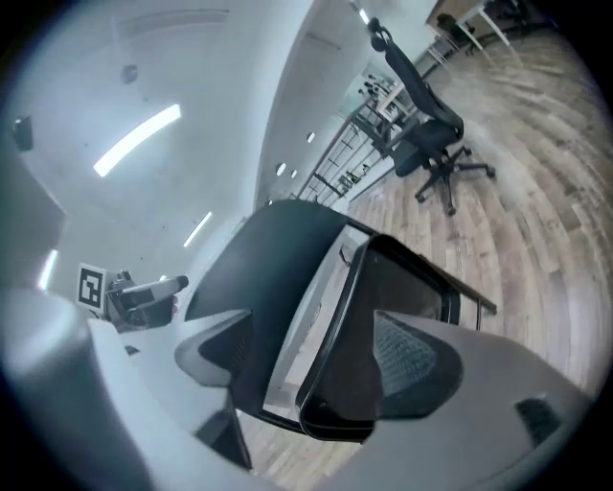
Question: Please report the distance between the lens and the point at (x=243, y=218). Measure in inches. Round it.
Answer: About 233 in.

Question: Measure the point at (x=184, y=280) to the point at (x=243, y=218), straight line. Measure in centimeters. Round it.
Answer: About 632 cm, straight-line.

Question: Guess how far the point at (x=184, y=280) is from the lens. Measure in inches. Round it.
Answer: The depth is 9 in.

